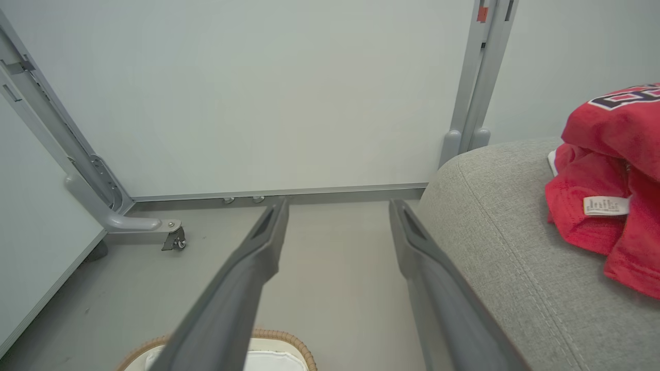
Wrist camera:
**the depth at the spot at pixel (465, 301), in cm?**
6.3

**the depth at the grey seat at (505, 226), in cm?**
25.2

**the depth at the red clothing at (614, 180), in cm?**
19.9

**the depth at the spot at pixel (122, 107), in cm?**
59.2

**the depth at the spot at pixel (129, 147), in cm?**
66.0

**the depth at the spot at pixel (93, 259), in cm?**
68.1

